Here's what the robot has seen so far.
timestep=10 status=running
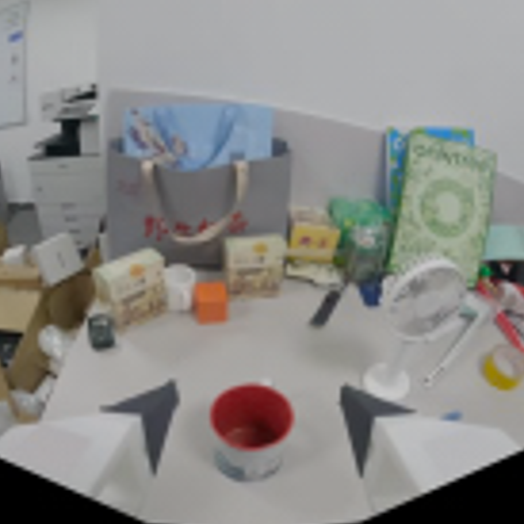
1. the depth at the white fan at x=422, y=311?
358mm or so.
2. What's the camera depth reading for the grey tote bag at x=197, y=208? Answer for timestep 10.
Roughly 532mm from the viewpoint.
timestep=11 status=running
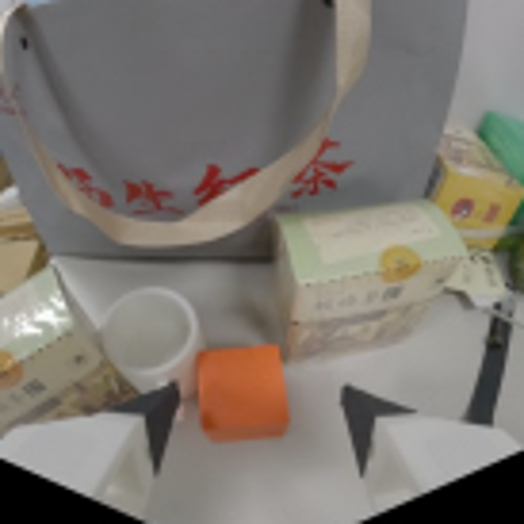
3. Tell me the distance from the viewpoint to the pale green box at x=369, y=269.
It's 153mm away.
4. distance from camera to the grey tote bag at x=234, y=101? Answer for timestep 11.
130mm, roughly.
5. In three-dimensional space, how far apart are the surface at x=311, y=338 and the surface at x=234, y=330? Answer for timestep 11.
About 80mm apart.
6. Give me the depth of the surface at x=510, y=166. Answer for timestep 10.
Roughly 685mm.
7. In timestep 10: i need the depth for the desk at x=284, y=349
Approximately 505mm.
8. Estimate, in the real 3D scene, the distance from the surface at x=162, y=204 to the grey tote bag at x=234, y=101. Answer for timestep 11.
Straight line: 75mm.
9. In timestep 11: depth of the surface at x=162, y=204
Maybe 179mm.
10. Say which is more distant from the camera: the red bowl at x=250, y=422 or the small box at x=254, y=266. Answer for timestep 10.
The small box is further.
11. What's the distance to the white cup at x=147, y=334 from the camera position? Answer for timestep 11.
About 238mm.
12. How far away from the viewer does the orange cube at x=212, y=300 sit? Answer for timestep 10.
Roughly 521mm.
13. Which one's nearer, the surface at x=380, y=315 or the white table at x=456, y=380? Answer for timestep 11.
The surface at x=380, y=315 is in front.
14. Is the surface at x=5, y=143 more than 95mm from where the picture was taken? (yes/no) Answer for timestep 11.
Yes
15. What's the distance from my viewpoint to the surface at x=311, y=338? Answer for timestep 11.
199mm, roughly.
